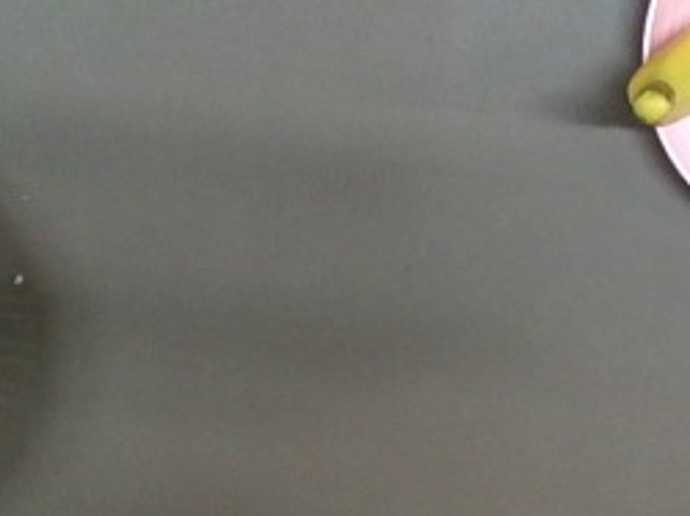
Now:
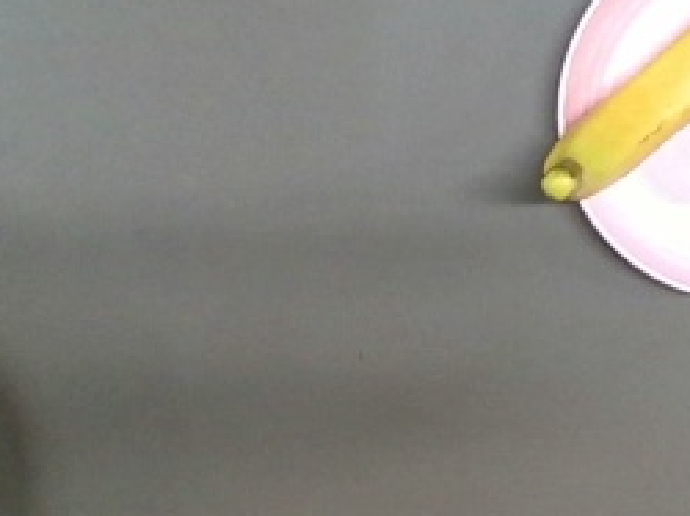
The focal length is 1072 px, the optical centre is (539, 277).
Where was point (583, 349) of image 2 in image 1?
[639, 281]
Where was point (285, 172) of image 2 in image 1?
[349, 68]
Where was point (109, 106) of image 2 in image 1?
out of view
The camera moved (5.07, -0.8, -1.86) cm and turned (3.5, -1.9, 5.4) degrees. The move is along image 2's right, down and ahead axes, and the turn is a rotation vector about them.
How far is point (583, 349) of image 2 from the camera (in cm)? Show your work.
Match in image 1: (639, 281)
Lens distortion: small
With the camera's turn undone = (639, 281) rotated by (-3.5, 1.9, -5.4) degrees = (678, 335)
Disparity in x = 678 − 583 = 95 px
Pixels from centre = 678 − 539 = 139 px
Depth = (focal length × move right − pixels from centre × move ahead) / disparity = (1072 × 5.07 − 139 × (-1.86)) / 95 = (5435.04 − (-258.54)) / 95 = 5693.58 / 95 = 59.9 cm
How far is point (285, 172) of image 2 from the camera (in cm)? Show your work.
Match in image 1: (349, 68)
Lens distortion: small
With the camera's turn undone = (349, 68) rotated by (-3.5, 1.9, -5.4) degrees = (372, 153)
Disparity in x = 372 − 285 = 87 px
Pixels from centre = 372 − 539 = -167 px
Depth = (focal length × move right − pixels from centre × move ahead) / disparity = (1072 × 5.07 − (-167) × (-1.86)) / 87 = (5435.04 − 310.62) / 87 = 5124.42 / 87 = 58.9 cm
